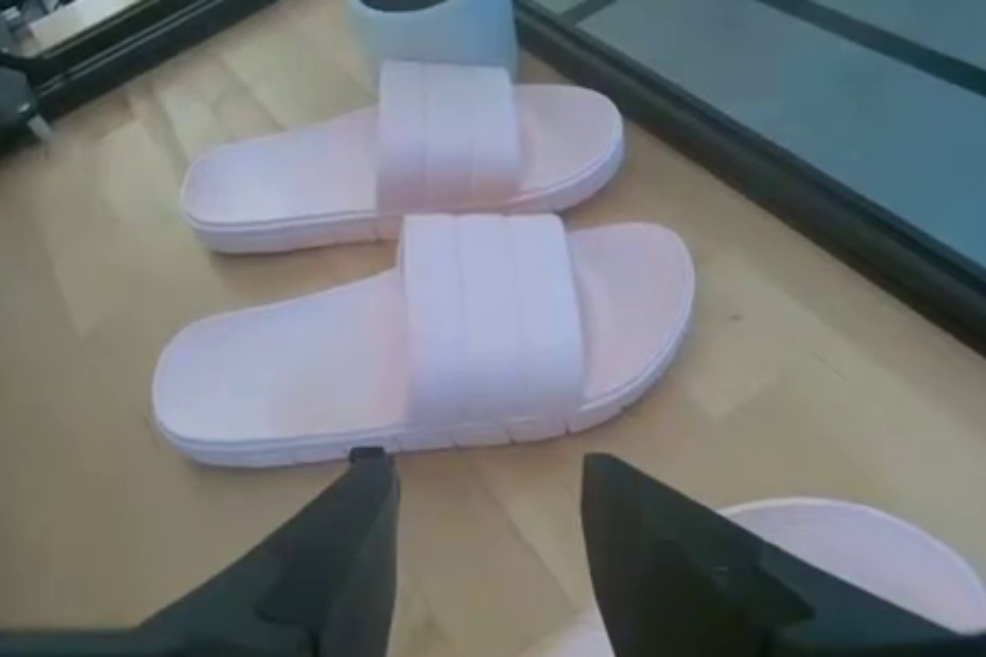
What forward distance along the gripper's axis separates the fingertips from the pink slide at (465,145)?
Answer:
Roughly 271 millimetres
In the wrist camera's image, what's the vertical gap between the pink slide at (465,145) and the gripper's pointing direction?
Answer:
39 millimetres up
